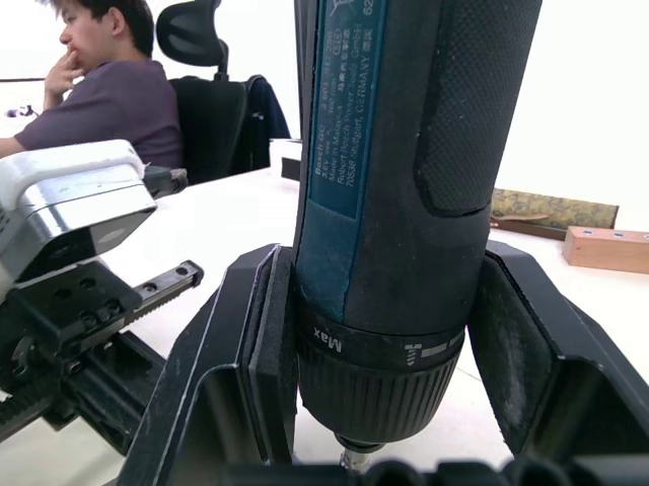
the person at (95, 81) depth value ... 89.7 cm
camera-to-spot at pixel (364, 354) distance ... 7.3 cm
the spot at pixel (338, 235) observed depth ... 6.7 cm
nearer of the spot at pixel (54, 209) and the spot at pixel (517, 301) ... the spot at pixel (517, 301)
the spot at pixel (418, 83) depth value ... 5.7 cm
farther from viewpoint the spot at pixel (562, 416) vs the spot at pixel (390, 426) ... the spot at pixel (390, 426)
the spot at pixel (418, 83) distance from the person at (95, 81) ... 105.2 cm
